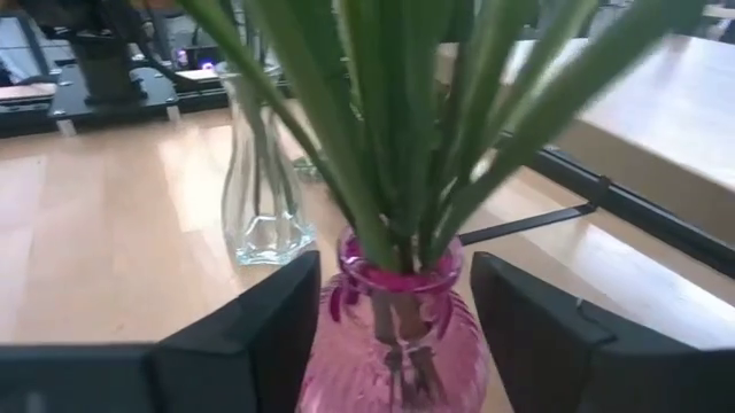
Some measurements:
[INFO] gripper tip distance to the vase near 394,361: 3 centimetres.
